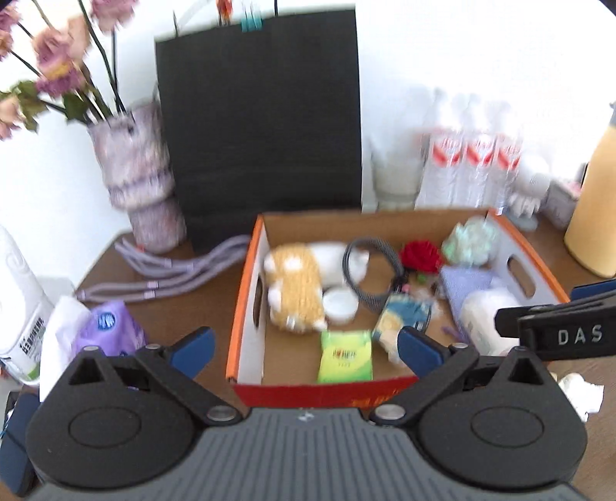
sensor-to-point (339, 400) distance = 20.1 cm
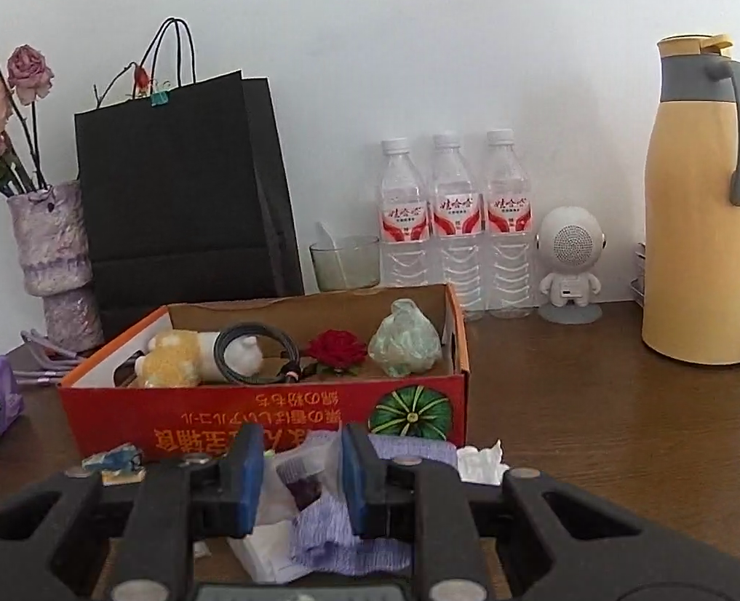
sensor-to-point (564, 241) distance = 59.7 cm
